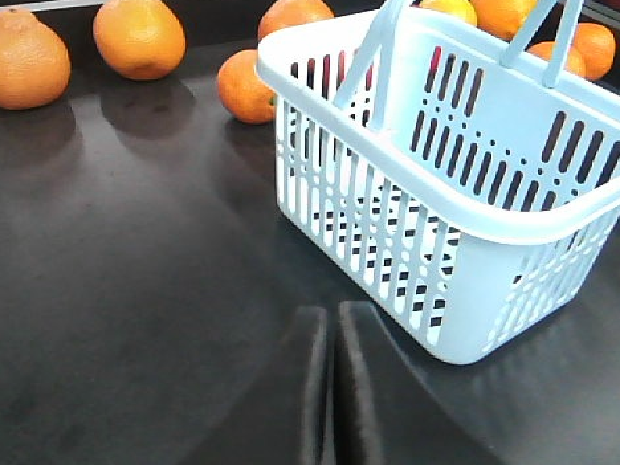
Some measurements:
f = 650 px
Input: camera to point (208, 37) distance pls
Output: ~82.4 cm
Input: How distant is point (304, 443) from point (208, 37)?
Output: ~80.4 cm
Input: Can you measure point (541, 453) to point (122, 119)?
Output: ~49.3 cm
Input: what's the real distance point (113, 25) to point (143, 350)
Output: ~38.4 cm
